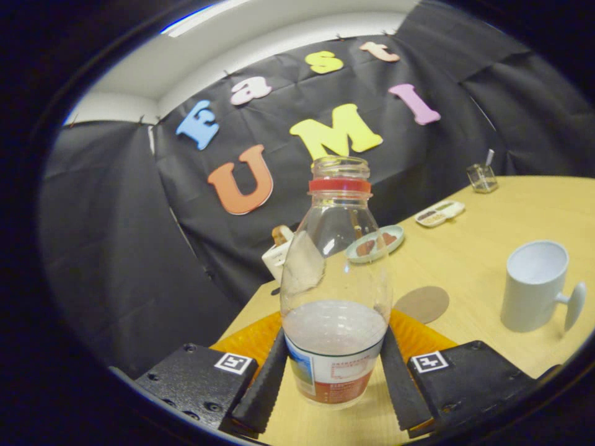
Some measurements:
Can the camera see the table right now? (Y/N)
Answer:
Y
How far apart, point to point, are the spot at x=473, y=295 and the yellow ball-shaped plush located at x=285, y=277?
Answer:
not in view
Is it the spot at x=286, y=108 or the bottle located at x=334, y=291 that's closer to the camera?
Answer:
the bottle located at x=334, y=291
